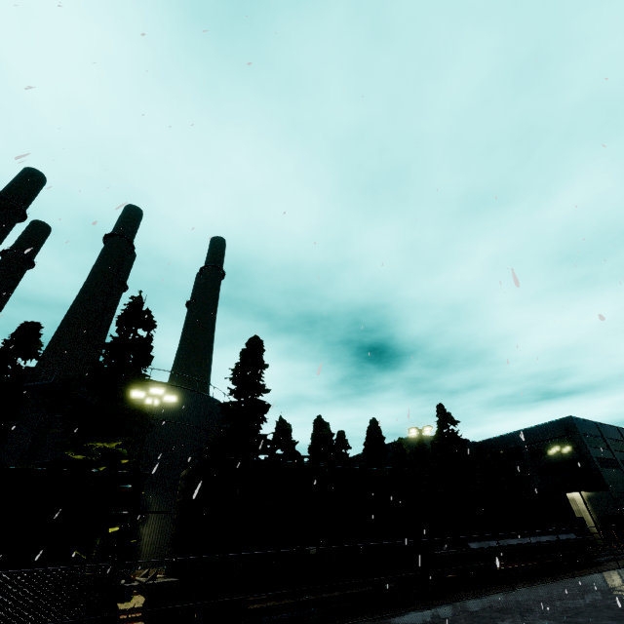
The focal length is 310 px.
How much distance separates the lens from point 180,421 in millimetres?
25953

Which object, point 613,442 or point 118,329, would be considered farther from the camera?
point 613,442

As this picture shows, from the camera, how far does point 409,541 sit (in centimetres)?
1288

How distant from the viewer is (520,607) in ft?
35.2

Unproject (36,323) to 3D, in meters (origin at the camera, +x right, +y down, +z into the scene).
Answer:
(-24.14, 0.98, 27.34)

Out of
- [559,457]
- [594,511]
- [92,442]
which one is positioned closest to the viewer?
[92,442]

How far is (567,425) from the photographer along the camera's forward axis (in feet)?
153

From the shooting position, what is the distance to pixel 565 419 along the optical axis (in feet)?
155

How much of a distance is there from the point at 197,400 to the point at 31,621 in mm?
20411

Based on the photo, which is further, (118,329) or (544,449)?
(544,449)

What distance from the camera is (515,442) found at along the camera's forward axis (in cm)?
5247

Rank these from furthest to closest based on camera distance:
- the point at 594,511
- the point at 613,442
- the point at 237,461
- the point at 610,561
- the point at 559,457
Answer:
the point at 613,442, the point at 559,457, the point at 594,511, the point at 610,561, the point at 237,461

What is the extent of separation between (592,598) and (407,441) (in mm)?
42516

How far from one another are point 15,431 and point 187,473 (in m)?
20.8

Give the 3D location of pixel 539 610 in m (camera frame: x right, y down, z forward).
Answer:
(7.46, 9.79, 10.22)

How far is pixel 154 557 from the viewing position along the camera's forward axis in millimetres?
20750

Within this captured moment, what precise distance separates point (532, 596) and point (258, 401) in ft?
64.3

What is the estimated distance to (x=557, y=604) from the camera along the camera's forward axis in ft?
35.5

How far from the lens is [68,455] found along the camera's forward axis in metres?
17.3

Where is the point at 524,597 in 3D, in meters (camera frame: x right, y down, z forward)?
(8.36, 11.25, 12.30)

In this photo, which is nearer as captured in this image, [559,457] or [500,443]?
[559,457]

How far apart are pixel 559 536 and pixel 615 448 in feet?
150

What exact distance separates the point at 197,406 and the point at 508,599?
23880 mm
